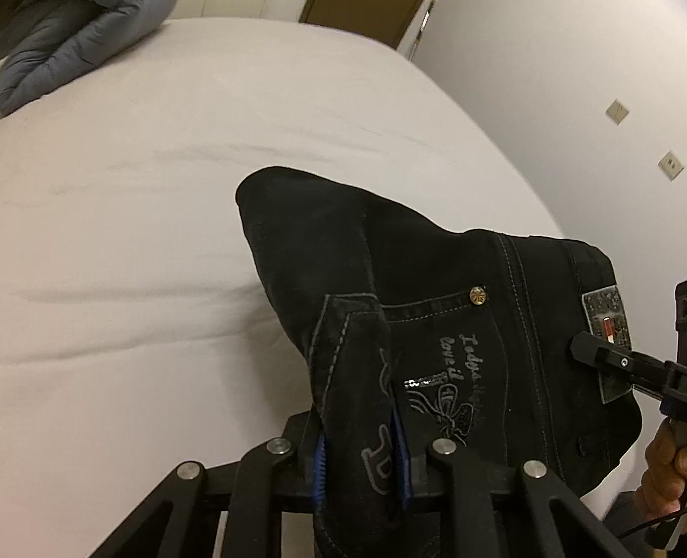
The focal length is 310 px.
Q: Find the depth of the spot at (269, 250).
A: 13.4 centimetres
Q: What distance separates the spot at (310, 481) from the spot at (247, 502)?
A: 2.0 centimetres
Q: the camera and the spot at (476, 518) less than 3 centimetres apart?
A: nope
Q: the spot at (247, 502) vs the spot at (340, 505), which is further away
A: the spot at (340, 505)
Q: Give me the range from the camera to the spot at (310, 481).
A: 6.7 centimetres
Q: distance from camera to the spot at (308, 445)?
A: 8.1 centimetres
